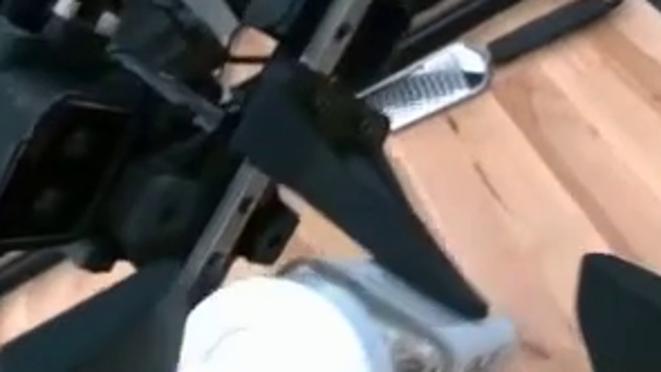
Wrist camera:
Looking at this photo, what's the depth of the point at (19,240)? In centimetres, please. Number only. 19.0
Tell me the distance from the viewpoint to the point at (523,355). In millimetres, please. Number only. 440
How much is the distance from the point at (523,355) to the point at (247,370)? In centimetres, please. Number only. 34.2
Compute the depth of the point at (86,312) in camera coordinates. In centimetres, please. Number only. 8.3
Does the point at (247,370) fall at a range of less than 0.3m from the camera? Yes
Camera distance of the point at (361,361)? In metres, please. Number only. 0.125
